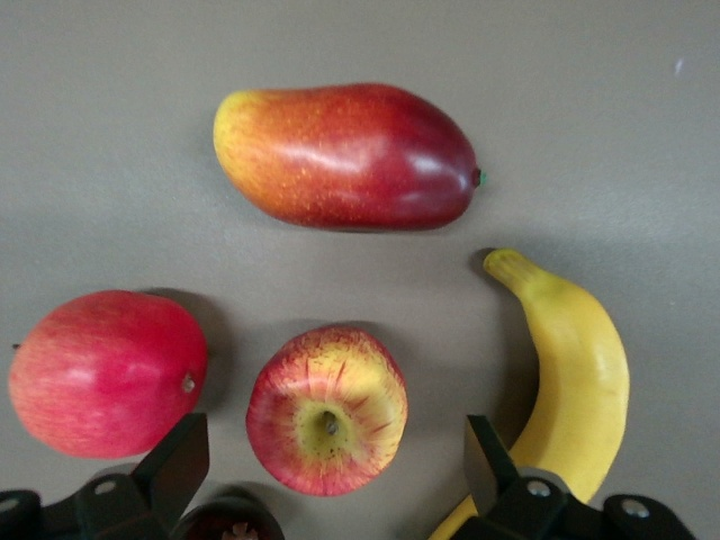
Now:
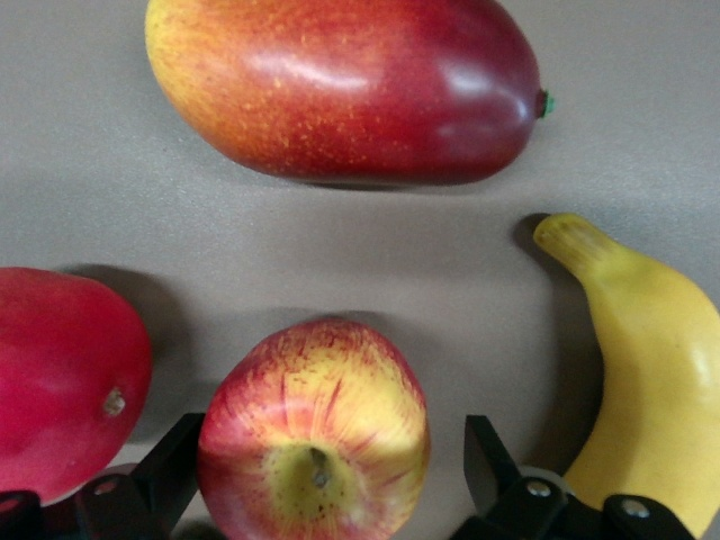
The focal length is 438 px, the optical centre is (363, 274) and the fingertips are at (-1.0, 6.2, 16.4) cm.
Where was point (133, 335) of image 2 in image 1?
[196, 337]
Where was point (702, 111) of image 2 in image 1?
[601, 175]
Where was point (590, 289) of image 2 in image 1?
[524, 302]
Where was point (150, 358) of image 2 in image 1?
[206, 354]
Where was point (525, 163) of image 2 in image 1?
[476, 213]
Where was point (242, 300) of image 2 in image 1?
[270, 314]
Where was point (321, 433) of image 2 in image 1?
[332, 397]
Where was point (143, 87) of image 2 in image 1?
[201, 160]
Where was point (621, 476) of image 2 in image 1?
[547, 437]
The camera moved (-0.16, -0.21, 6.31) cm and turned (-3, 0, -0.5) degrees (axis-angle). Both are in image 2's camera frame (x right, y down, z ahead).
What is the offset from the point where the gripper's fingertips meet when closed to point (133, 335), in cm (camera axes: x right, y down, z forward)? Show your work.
Same point in image 1: (196, 337)
Lens distortion: small
Without the rotation = (196, 337) rotated by (3, 0, 0.5) degrees = (197, 312)
Disparity in x = 197 - 133 = 64 px
Pixels from centre = 197 - 363 = -166 px
Depth = (focal length × move right - pixels from centre × move ahead) / disparity = (438 × (-0.16) - (-166) × 6.31) / 64 = (-70.08 - (-1047.46)) / 64 = 977.38 / 64 = 15.3 cm
Right of the camera = (x - centre x) × depth / focal length = (133 - 363) × 15.3 / 438 = -8.0 cm
Down from the camera = (y - centre y) × depth / focal length = (335 - 274) × 15.3 / 438 = 2.1 cm
Offset = (right, down, depth) - fingertips = (-8.0, 2.1, 15.3) - (-1.0, 6.2, 16.4) = (-7.0, -4.1, -1.1) cm
Would closing now pinch that exact spot? no
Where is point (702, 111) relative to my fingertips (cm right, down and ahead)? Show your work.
Same point in image 1: (601, 175)
Lens distortion: small
Without the rotation = (601, 175) rotated by (3, 0, 0.5) degrees = (605, 153)
Disparity in x = 605 - 702 = -97 px
Pixels from centre = 605 - 363 = 242 px
Depth = (focal length × move right - pixels from centre × move ahead) / disparity = (438 × (-0.16) - 242 × 6.31) / (-97) = (-70.08 - 1527.02) / (-97) = -1597.1 / (-97) = 16.5 cm
Right of the camera = (x - centre x) × depth / focal length = (702 - 363) × 16.5 / 438 = 12.8 cm
Down from the camera = (y - centre y) × depth / focal length = (111 - 274) × 16.5 / 438 = -6.1 cm
Offset = (right, down, depth) - fingertips = (12.8, -6.1, 16.5) - (-1.0, 6.2, 16.4) = (13.8, -12.3, 0.1) cm
Would closing now pinch that exact spot? no
